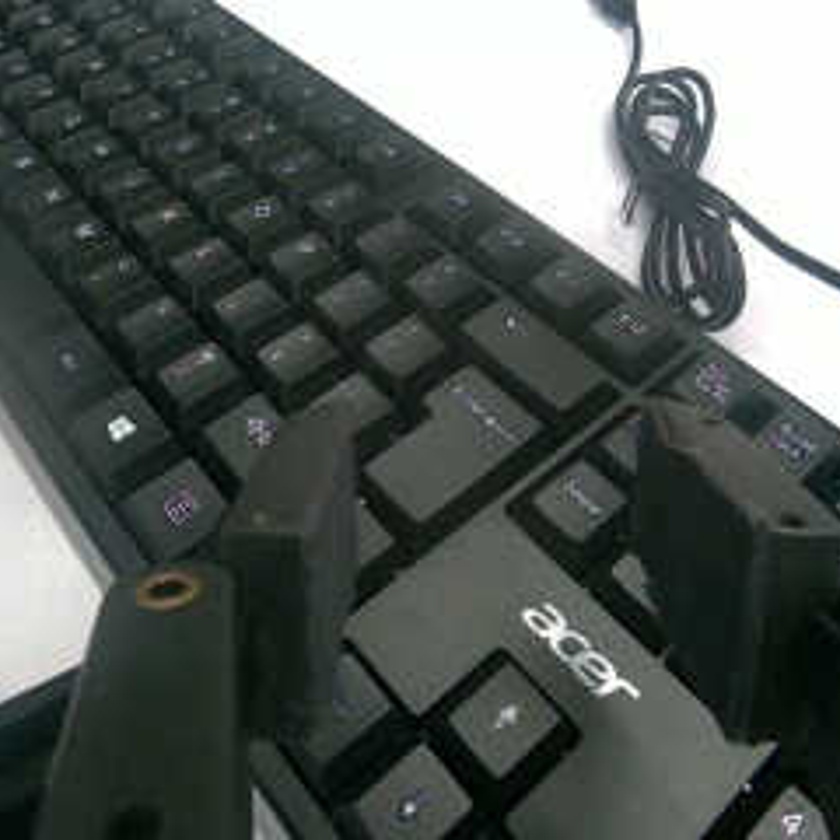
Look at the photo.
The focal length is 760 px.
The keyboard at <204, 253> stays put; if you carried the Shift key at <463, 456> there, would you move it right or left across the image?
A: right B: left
B
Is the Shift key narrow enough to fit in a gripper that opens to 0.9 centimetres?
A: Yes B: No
B
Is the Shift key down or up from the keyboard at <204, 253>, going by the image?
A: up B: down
B
